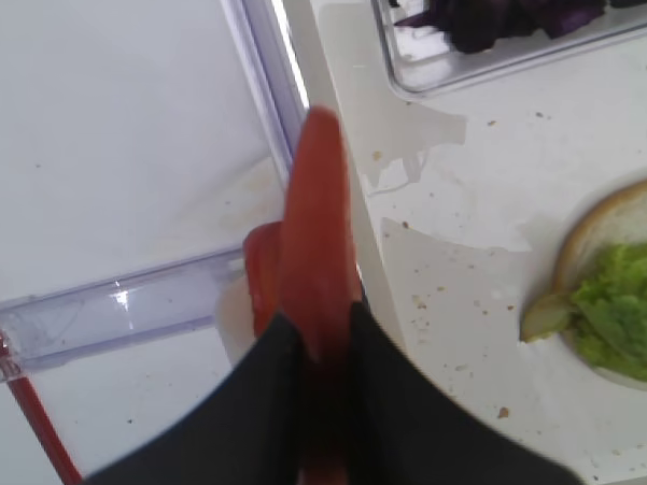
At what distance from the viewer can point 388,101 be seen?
0.679 feet

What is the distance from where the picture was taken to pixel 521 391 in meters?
0.253

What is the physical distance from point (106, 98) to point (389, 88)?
4.55 inches

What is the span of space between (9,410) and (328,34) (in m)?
0.246

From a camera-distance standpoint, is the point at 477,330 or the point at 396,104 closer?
the point at 396,104

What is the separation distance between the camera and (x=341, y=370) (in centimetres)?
9.8

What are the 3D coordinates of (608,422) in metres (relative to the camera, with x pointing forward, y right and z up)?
(0.256, 0.135, -0.085)

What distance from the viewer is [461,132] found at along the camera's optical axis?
210 millimetres

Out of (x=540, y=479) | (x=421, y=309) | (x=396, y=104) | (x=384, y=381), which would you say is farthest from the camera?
(x=421, y=309)

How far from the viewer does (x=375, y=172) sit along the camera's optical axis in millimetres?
218

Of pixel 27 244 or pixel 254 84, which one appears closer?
pixel 254 84

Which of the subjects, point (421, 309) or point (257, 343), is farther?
point (421, 309)

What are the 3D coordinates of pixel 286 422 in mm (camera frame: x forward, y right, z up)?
(75, -5, -25)

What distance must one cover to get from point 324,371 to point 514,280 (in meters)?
0.159

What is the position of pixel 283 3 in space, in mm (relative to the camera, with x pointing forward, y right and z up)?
(198, -15, 91)

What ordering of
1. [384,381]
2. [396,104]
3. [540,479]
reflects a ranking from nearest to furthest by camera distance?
[540,479]
[384,381]
[396,104]

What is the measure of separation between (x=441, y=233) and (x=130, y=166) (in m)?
0.137

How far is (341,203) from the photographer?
101 mm

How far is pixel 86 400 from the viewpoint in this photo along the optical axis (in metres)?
0.273

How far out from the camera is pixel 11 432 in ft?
0.927

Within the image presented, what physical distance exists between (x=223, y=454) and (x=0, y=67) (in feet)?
0.705

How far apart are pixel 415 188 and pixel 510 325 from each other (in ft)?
0.256

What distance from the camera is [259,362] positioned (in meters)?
0.090
